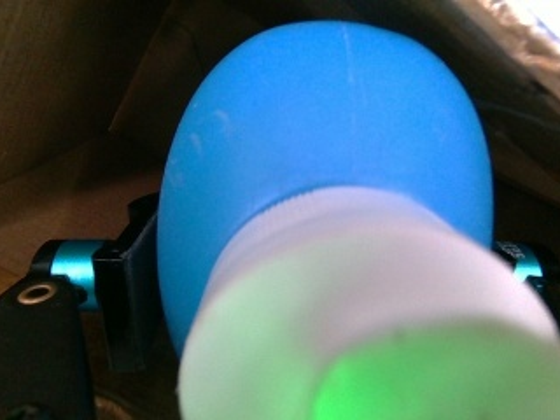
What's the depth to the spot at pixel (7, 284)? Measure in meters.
0.079m
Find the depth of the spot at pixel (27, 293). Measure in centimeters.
7.6cm
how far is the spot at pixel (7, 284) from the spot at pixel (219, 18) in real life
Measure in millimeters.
163mm
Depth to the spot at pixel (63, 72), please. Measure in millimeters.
113mm
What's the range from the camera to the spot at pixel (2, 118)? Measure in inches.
3.6in
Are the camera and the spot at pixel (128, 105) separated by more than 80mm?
yes
